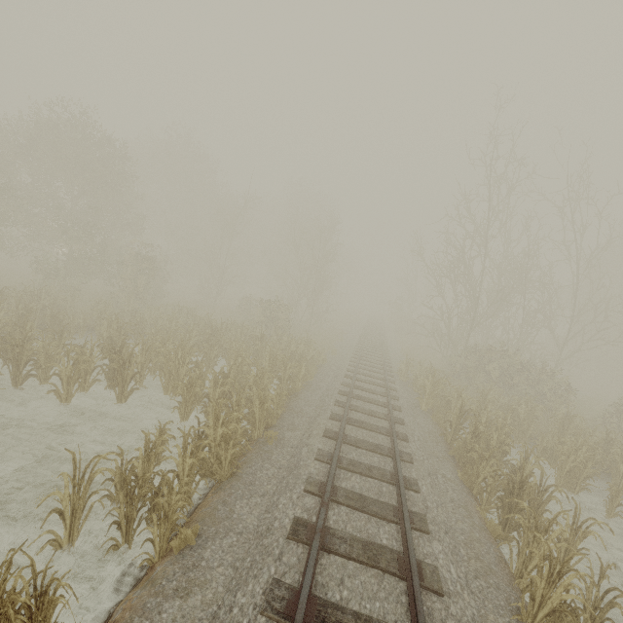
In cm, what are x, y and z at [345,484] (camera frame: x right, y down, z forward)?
(74, 380, 684)

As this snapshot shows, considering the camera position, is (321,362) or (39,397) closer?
(39,397)

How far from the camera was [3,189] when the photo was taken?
653 inches

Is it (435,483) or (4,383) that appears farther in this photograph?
(4,383)

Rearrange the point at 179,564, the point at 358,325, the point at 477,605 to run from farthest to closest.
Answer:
1. the point at 358,325
2. the point at 477,605
3. the point at 179,564

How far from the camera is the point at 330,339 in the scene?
82.6ft

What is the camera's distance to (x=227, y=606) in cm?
400

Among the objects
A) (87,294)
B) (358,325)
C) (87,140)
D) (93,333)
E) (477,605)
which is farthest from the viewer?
(358,325)

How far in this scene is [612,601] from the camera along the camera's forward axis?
5062 mm

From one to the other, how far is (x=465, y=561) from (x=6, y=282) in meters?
27.6

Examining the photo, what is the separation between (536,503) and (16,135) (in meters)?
29.9

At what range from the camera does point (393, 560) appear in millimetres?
5086

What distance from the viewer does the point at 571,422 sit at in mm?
12844

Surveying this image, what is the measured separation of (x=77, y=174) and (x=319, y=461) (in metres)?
21.7

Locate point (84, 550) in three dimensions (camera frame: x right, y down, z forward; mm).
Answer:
(-3828, 4025, 5246)

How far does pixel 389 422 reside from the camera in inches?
411

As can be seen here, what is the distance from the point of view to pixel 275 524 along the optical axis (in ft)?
17.7

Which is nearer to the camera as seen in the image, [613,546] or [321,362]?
[613,546]

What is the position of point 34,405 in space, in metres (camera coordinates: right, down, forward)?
(-7.84, 2.66, 8.82)

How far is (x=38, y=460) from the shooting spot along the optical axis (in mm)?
6918

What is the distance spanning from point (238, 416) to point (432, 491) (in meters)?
5.00

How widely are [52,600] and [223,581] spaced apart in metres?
1.97
